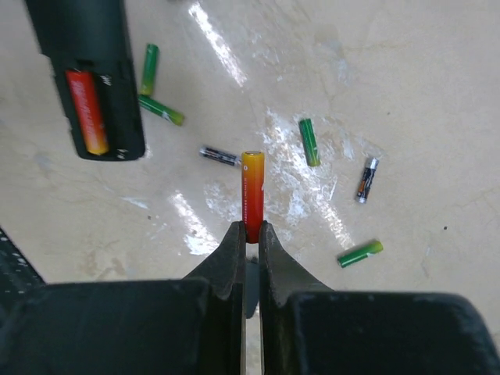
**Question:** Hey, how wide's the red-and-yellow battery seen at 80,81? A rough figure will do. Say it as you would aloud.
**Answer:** eleven millimetres

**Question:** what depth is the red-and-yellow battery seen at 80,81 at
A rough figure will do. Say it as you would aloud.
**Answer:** one hundred forty millimetres

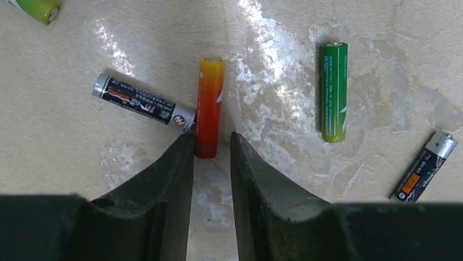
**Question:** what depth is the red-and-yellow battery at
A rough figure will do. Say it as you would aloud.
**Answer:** one hundred thirty-two millimetres

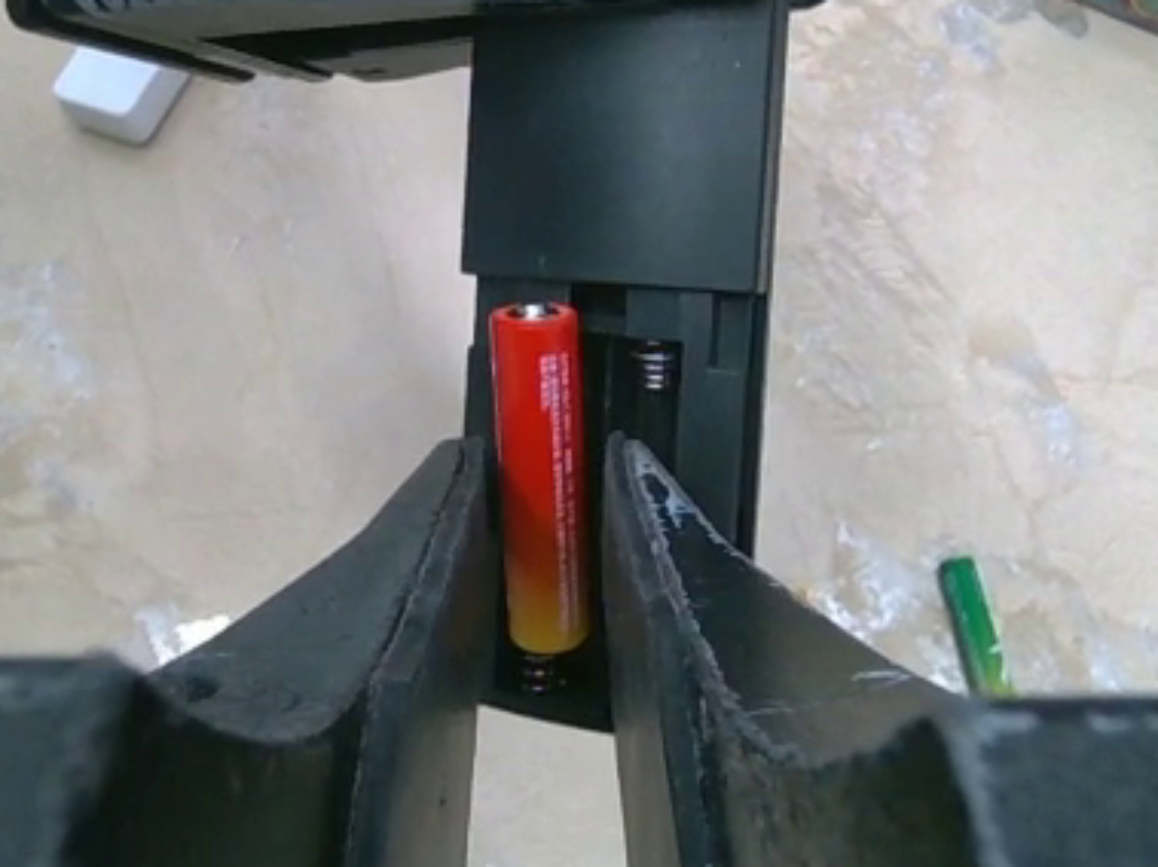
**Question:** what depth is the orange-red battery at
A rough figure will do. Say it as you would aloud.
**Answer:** one hundred thirty-four millimetres

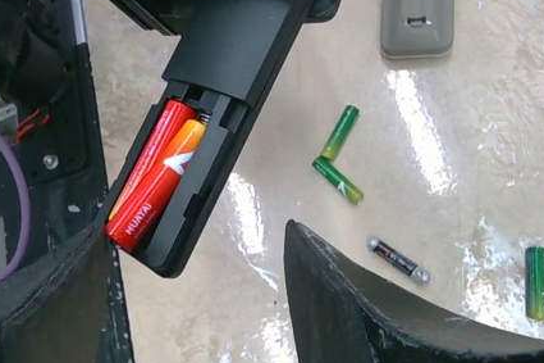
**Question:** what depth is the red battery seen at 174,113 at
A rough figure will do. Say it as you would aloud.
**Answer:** one hundred fifty-four millimetres

